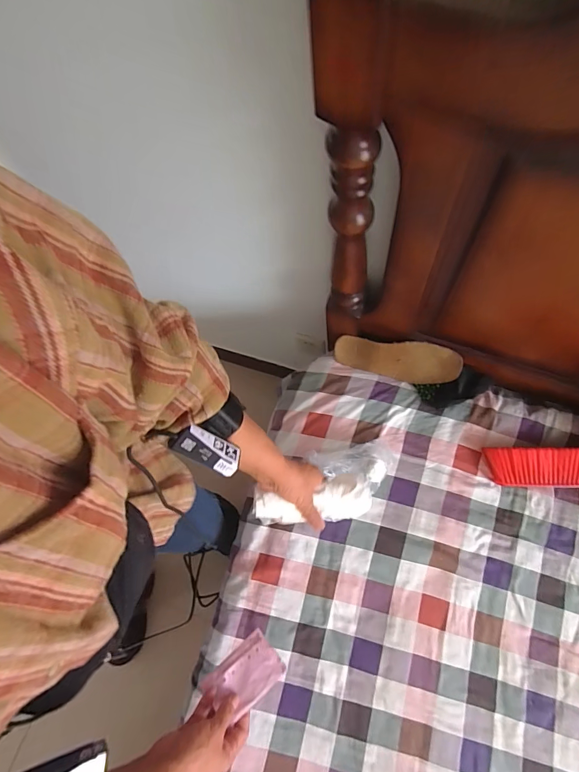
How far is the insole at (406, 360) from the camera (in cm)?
80.4
